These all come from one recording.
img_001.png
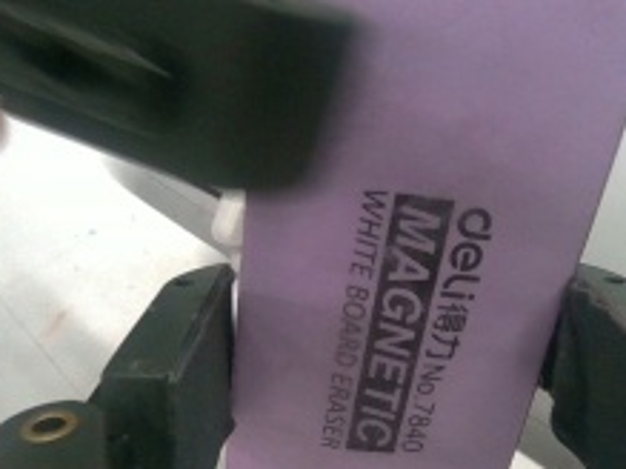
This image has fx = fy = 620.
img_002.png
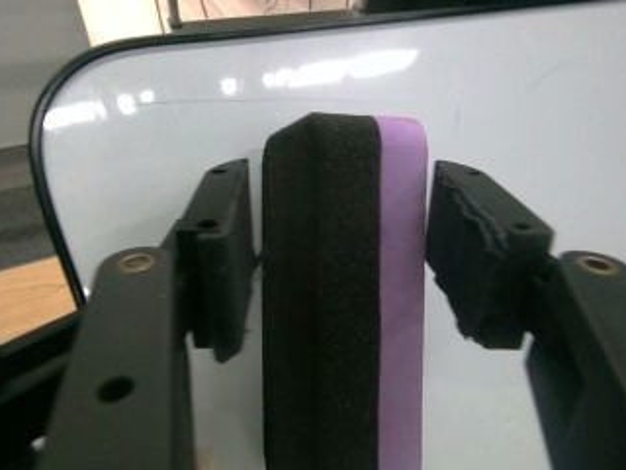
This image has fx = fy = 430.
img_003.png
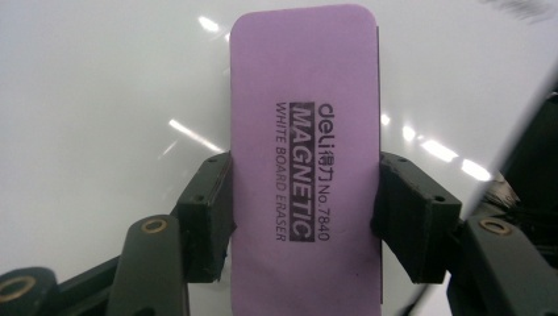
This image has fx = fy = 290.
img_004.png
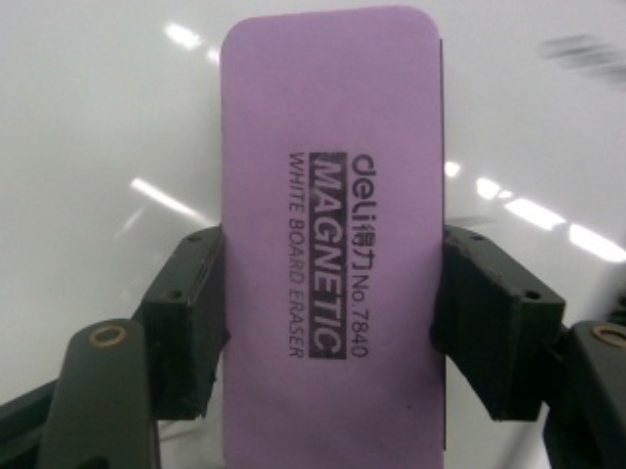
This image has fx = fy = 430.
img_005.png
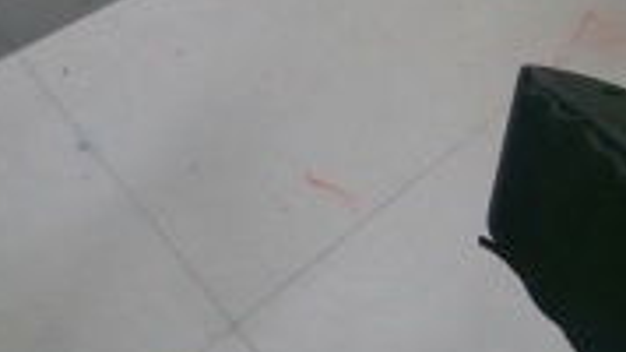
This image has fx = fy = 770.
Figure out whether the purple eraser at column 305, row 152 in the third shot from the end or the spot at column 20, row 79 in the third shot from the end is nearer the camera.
purple eraser at column 305, row 152 in the third shot from the end

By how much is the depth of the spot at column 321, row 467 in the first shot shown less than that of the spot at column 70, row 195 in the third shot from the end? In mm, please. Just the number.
90

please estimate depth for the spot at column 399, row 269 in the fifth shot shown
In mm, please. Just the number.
178

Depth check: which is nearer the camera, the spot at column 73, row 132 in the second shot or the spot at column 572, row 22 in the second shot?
spot at column 73, row 132 in the second shot

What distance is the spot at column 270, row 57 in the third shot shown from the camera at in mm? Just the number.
98

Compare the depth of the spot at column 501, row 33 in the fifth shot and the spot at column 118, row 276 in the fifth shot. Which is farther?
spot at column 501, row 33 in the fifth shot

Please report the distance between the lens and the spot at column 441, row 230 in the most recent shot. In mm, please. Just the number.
188

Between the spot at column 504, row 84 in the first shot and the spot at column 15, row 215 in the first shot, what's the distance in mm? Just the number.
302

